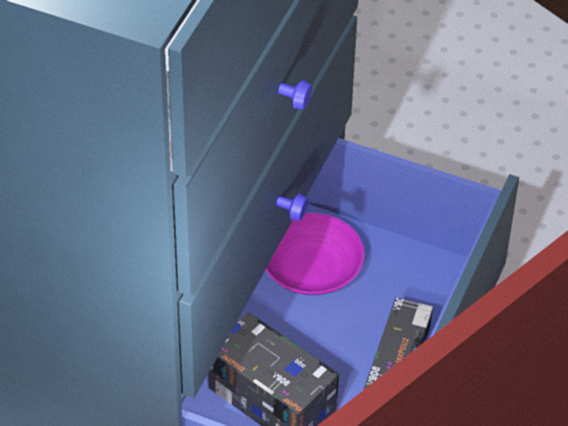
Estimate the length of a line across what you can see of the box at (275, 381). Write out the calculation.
Real size ≈ 9.7 cm
Endpoints: (250, 418), (300, 347)
Apparent size = √((300 - 250)² + (418 - 347)²) = 87 px
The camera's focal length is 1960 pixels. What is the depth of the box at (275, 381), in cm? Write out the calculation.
Distance from the camera = focal length · real size / apparent size = 1960 · 9.7 / 87 = 218.5 cm
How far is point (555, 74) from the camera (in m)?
2.466
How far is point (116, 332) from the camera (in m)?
1.868
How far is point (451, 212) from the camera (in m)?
2.213
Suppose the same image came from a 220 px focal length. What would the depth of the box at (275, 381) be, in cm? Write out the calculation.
Distance from the camera = focal length · real size / apparent size = 220 · 9.7 / 87 = 24.5 cm
